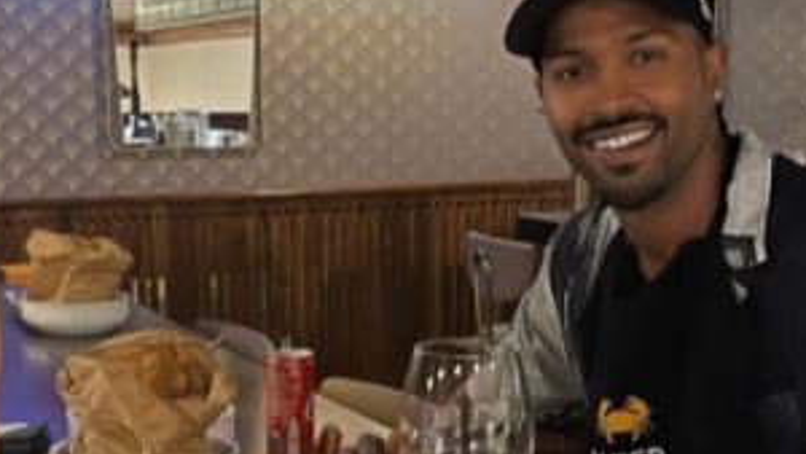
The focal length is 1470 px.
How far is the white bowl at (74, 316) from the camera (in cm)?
346.1
